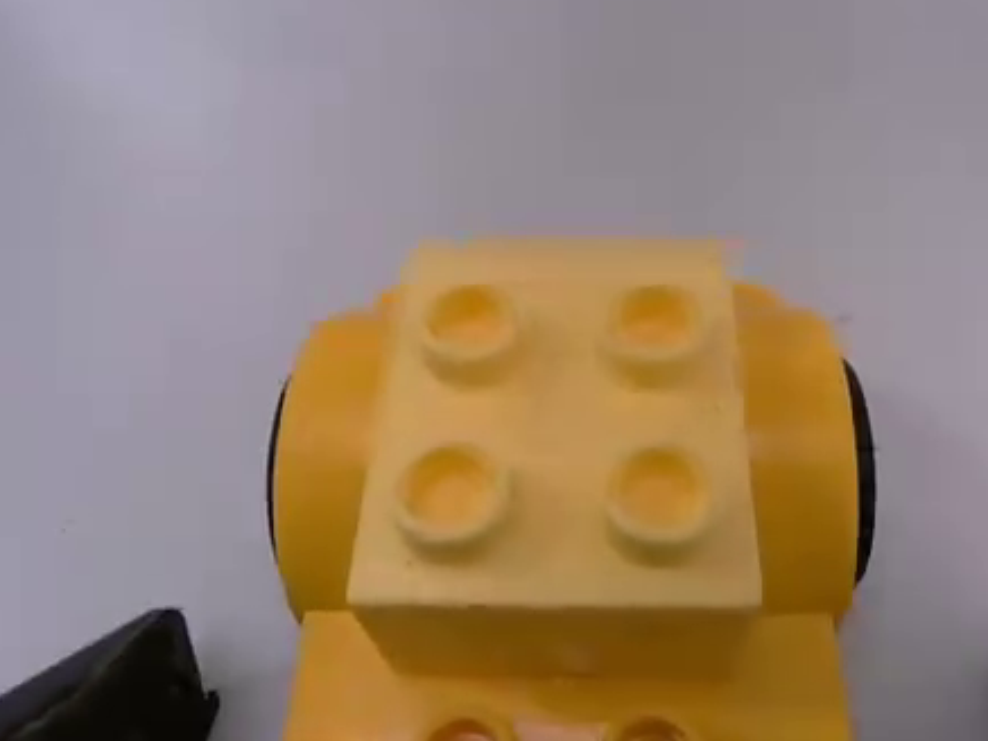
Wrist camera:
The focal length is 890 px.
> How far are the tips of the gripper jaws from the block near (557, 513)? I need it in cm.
3.2
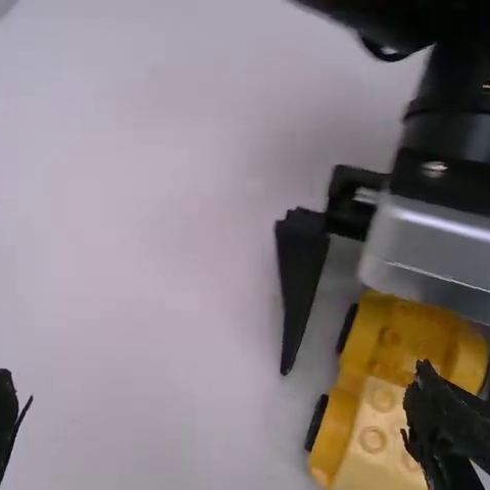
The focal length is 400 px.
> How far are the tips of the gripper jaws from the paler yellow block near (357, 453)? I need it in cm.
9.4
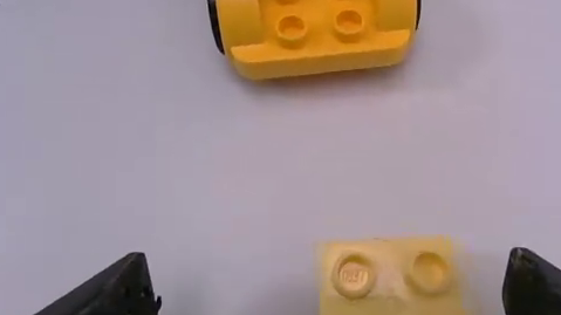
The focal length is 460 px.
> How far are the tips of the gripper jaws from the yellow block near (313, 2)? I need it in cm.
7.7
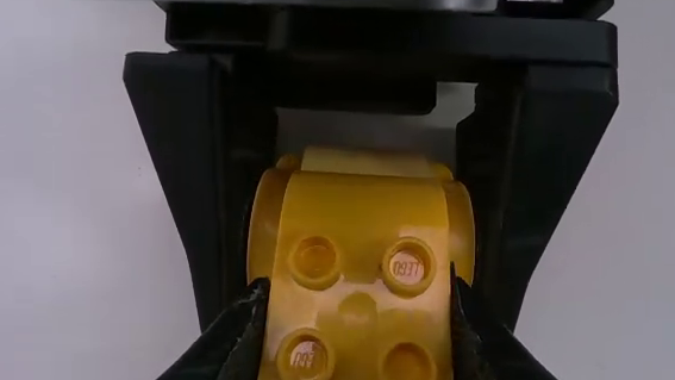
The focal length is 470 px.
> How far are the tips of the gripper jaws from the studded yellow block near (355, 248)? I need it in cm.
1.6
